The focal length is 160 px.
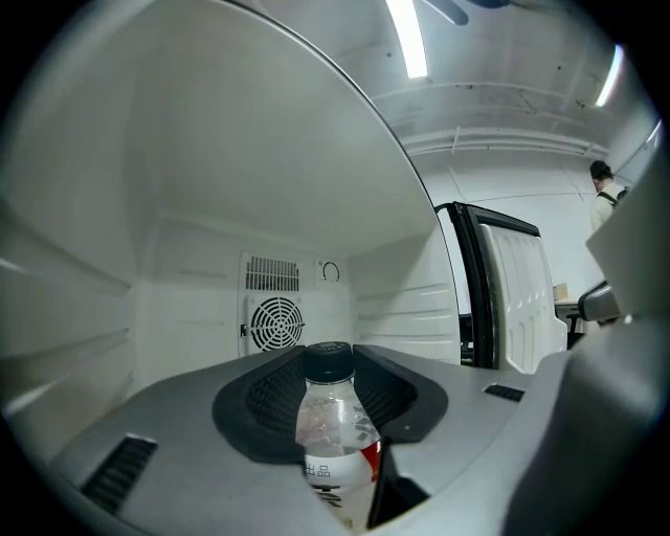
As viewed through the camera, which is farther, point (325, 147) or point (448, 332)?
point (448, 332)

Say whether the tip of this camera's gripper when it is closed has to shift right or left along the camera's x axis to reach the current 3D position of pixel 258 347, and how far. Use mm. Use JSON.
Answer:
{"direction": "left", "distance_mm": 110}

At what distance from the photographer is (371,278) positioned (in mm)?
317

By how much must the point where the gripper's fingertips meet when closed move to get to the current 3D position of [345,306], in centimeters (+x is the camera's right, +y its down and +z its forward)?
(1.7, 2.8, 22.0)

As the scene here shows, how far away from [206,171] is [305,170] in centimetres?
8.3

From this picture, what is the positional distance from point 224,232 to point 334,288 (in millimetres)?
219

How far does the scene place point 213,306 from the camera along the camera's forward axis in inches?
6.33

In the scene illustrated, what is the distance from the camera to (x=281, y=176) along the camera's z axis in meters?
0.124

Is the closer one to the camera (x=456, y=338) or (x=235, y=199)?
(x=235, y=199)

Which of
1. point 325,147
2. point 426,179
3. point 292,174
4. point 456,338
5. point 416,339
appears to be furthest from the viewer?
point 426,179

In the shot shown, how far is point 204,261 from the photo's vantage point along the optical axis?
16.4 centimetres

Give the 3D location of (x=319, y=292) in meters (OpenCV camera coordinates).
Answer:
(-0.027, 0.046, 0.290)

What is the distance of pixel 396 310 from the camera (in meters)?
0.274

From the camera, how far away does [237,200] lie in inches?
5.49

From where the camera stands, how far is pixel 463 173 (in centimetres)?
169.1

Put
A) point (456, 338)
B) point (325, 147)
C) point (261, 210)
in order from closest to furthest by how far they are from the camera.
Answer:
1. point (325, 147)
2. point (261, 210)
3. point (456, 338)

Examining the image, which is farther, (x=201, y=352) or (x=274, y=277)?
(x=274, y=277)

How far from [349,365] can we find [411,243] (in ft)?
0.790

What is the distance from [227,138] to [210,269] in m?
0.152

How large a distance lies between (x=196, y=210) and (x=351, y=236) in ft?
0.712

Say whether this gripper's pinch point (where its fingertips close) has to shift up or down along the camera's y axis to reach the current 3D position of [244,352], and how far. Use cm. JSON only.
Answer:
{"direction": "down", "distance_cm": 5.5}

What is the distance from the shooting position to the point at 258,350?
7.25 inches

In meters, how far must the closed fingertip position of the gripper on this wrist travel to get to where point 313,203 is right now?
0.142

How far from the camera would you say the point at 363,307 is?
32.1cm

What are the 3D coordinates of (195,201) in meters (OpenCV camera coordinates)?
(-0.141, -0.067, 0.122)

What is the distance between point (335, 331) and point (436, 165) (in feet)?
9.047

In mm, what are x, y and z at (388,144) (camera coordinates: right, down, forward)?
(45, -101, 106)
